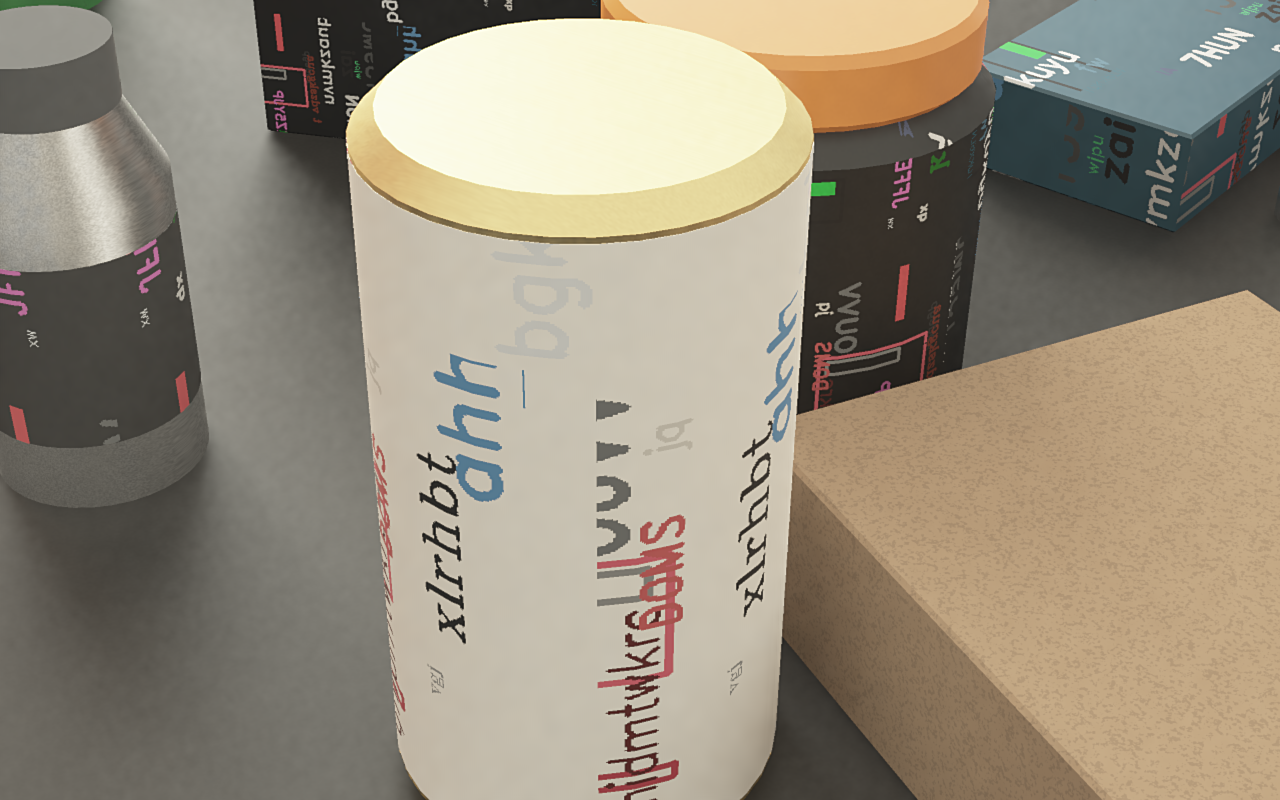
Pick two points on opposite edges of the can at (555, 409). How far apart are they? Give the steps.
True size ~ 6.3 cm
Opposite edges: (369, 409), (796, 409)
Size in pixels = 796 - 369 = 427 px
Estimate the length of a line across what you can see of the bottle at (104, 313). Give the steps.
True size ~ 9.9 cm
Opposite edges: (104, 17), (104, 505)
Size in pixels = 505 - 17 = 488 px
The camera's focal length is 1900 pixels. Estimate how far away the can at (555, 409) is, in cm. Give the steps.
Distance = focal length * true size / size in pixels = 1900 * 6.3 / 427 = 28.0 cm
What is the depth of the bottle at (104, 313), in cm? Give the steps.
Distance = focal length * true size / size in pixels = 1900 * 9.9 / 488 = 38.5 cm
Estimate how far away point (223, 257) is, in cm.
47.5
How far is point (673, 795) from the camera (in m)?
0.302
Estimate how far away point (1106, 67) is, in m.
0.508
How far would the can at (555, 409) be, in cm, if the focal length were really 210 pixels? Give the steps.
Distance = focal length * true size / size in pixels = 210 * 6.3 / 427 = 3.1 cm
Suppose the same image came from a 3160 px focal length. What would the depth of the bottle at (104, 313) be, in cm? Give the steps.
Distance = focal length * true size / size in pixels = 3160 * 9.9 / 488 = 64.1 cm
